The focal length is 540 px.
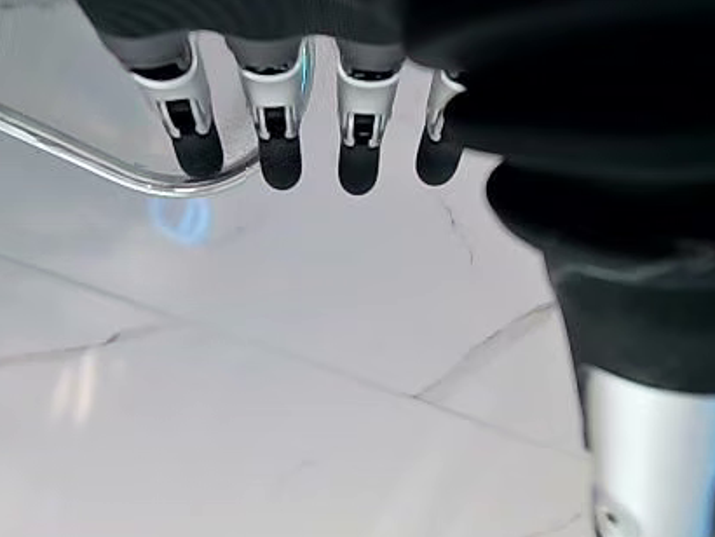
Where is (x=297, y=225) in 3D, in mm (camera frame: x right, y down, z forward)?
(-65, -45, 587)

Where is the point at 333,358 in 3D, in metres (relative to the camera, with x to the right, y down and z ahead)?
(-0.029, 0.110, 0.655)

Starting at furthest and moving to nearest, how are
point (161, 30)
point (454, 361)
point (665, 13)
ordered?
point (454, 361) > point (161, 30) > point (665, 13)

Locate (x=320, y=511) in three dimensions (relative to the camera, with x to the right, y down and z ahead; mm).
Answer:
(-51, 331, 732)

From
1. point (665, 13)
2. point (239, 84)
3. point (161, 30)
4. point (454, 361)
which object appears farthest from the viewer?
point (454, 361)

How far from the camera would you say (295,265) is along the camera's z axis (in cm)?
60.0

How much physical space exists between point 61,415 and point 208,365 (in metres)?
0.154

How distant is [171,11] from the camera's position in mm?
69

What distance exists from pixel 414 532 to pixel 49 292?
60.6 cm

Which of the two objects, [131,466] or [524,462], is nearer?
[131,466]

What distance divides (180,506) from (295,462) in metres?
0.143

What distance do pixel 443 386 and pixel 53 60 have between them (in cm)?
56.8

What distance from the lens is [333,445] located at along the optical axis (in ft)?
2.299

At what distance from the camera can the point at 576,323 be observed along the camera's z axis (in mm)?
62

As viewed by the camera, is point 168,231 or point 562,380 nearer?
point 168,231

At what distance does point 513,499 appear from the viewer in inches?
34.09

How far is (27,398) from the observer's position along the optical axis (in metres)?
0.557

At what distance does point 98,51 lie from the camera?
0.482 metres

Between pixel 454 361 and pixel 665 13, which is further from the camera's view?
pixel 454 361

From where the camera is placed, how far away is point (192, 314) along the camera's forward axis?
0.585 meters

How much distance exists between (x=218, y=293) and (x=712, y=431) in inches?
22.07

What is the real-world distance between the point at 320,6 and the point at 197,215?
515mm

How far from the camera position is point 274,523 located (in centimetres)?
70.9
